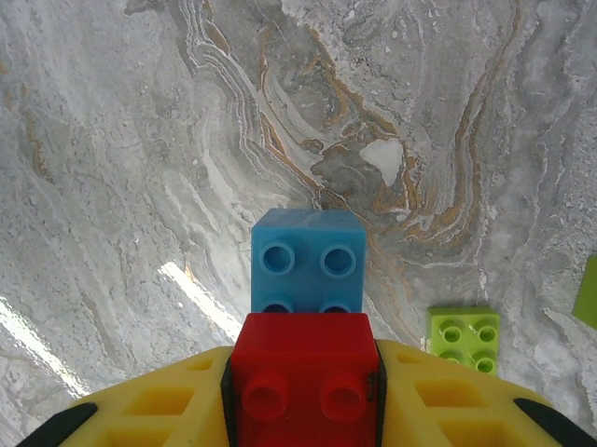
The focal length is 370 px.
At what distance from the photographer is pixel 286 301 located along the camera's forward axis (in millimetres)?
98

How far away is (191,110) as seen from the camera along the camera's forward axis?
0.170 metres

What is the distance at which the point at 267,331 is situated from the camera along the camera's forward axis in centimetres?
8.5

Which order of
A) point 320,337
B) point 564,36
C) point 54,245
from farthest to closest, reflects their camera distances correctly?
point 54,245
point 564,36
point 320,337

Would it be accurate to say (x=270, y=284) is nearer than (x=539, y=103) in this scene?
Yes

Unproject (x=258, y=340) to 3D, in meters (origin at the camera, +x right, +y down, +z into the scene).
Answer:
(-0.009, 0.026, 0.082)

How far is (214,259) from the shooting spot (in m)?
0.182

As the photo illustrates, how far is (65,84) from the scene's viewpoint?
0.561 ft

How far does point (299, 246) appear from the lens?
97mm

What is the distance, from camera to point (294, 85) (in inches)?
6.54

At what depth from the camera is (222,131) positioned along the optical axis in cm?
17.1

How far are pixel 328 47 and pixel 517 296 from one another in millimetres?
150

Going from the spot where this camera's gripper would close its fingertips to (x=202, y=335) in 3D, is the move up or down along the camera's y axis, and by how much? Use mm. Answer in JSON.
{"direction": "down", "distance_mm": 23}

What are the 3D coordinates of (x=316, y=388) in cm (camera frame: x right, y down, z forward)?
(0.4, 3.5, 7.6)

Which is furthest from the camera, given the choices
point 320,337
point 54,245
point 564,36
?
point 54,245

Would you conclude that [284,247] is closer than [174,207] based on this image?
Yes

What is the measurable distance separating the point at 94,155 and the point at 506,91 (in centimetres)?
19.5

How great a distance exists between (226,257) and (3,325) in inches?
5.11

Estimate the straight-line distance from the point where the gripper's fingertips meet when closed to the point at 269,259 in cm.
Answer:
2.8

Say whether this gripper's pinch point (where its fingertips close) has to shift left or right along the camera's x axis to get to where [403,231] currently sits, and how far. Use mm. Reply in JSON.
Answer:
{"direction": "right", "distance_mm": 49}

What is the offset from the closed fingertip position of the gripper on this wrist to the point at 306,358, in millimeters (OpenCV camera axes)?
(0, -7, -18)

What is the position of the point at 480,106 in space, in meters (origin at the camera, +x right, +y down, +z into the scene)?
(0.082, -0.053, 0.164)

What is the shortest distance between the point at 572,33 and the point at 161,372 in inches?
7.98

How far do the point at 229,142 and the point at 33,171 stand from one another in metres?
0.100

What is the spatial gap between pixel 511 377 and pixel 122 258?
20.8 centimetres

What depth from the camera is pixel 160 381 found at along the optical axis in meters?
0.072

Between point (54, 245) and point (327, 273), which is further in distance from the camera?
point (54, 245)
